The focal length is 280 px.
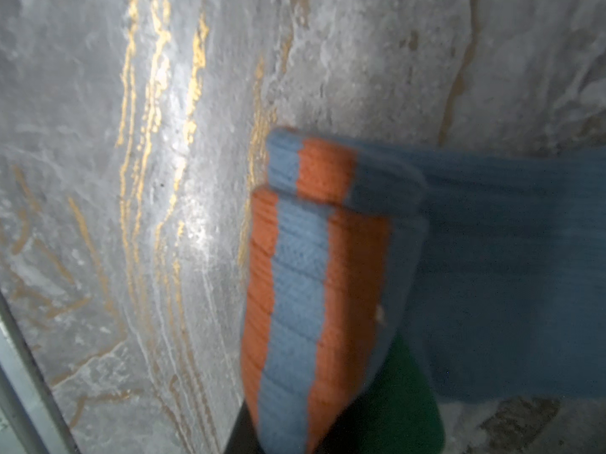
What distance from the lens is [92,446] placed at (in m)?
0.122

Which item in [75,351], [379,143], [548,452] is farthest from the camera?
[548,452]

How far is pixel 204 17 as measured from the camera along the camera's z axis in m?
0.071

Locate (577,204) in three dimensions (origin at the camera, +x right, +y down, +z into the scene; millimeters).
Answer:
(82, -6, 90)

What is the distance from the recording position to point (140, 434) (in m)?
0.120

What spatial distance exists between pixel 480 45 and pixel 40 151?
0.419 feet

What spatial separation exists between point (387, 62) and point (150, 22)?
0.063 m

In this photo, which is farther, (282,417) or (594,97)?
(594,97)

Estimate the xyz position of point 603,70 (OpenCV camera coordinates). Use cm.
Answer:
(8.1, -4.0, 8.1)

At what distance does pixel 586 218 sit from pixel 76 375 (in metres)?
0.186

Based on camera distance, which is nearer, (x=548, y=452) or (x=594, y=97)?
(x=594, y=97)

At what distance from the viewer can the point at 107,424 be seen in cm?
11.8

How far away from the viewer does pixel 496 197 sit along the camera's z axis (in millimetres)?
88

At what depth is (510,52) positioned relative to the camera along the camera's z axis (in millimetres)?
78

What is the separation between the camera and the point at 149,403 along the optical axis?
11.5 cm

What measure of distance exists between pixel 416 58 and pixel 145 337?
0.123 metres

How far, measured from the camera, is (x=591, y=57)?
3.12 inches

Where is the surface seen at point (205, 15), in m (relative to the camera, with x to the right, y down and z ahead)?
(-0.025, -0.051, 0.071)

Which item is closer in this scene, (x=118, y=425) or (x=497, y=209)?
(x=497, y=209)

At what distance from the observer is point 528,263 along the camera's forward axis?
0.313 feet

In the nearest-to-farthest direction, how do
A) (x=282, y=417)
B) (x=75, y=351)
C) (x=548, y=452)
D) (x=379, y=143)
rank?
(x=282, y=417) < (x=379, y=143) < (x=75, y=351) < (x=548, y=452)

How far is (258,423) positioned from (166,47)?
90 mm
